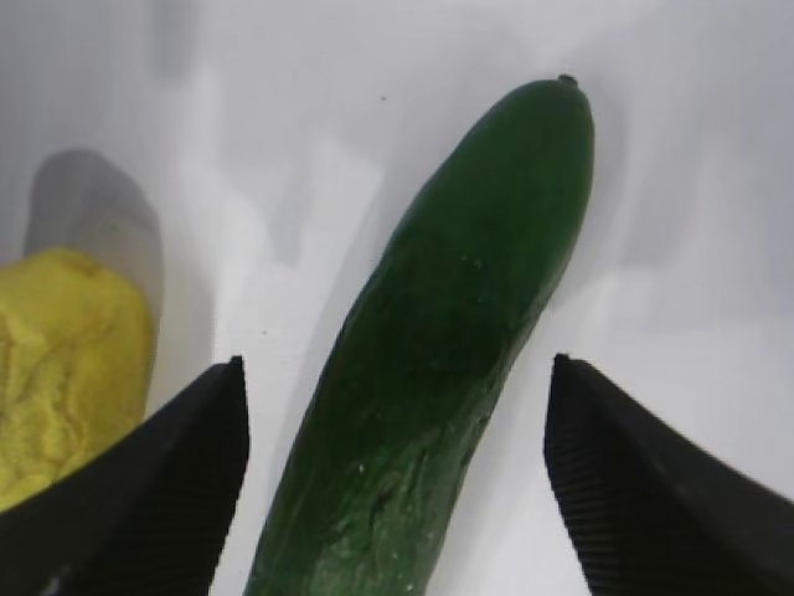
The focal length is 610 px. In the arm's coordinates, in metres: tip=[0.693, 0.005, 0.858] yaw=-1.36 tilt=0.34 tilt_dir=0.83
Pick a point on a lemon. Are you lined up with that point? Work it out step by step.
Lemon: pixel (62, 360)
Where the gripper would land: (393, 403)
Gap right in the picture: about -0.075 m
Gap up in the picture: about 0.005 m
Picture right, in the arm's axes = (cos(yaw), sin(yaw)) = (cos(-1.36), sin(-1.36)) = (0.209, -0.978)
Picture up, in the arm's axes = (-sin(yaw), cos(yaw)) = (0.978, 0.209)
Move = gap right * picture right + gap up * picture up = -0.075 * (0.209, -0.978) + 0.005 * (0.978, 0.209) = (-0.011, 0.074) m
Goal = tip + move = (0.693, 0.005) + (-0.011, 0.074) = (0.682, 0.079) m
Distance to move = sqrt((-0.011)^2 + 0.074^2) = 0.075 m
Lined up (within 0.02 m)? 0.075 >= 0.02, so no
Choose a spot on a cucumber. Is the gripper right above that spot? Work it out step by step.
Cucumber: pixel (434, 374)
Where the gripper would land: (393, 403)
Gap right in the picture: about 0.009 m
Gap up in the picture: about 0.006 m
Picture right, in the arm's axes = (cos(yaw), sin(yaw)) = (cos(-1.36), sin(-1.36)) = (0.209, -0.978)
Picture up, in the arm's axes = (-sin(yaw), cos(yaw)) = (0.978, 0.209)
Move = gap right * picture right + gap up * picture up = 0.009 * (0.209, -0.978) + 0.006 * (0.978, 0.209) = (0.008, -0.008) m
Goal = tip + move = (0.693, 0.005) + (0.008, -0.008) = (0.701, -0.003) m
Distance to move = sqrt(0.008^2 + (-0.008)^2) = 0.011 m
Lined up (within 0.02 m)? 0.011 < 0.02, so yes
